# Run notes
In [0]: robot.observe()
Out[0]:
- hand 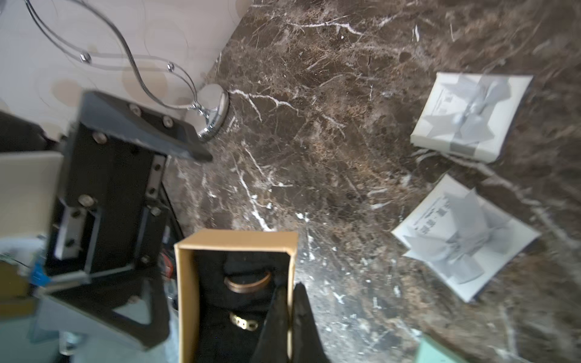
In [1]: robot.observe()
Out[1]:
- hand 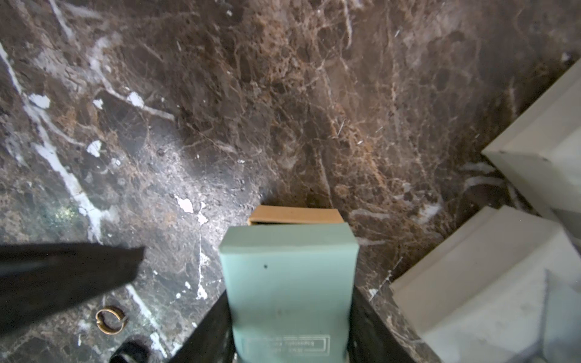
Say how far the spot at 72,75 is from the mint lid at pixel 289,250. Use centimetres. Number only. 15.5
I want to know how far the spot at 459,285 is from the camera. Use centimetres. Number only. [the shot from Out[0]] 16.9
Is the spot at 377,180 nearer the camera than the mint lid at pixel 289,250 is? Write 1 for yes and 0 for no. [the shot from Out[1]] 0
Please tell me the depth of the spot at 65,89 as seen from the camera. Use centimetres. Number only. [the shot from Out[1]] 11.8
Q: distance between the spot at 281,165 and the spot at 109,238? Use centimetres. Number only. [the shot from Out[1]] 12.2
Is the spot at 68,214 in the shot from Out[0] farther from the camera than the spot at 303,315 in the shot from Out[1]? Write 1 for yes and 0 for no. 1
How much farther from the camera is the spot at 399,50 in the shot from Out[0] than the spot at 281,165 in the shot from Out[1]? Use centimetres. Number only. 17.4
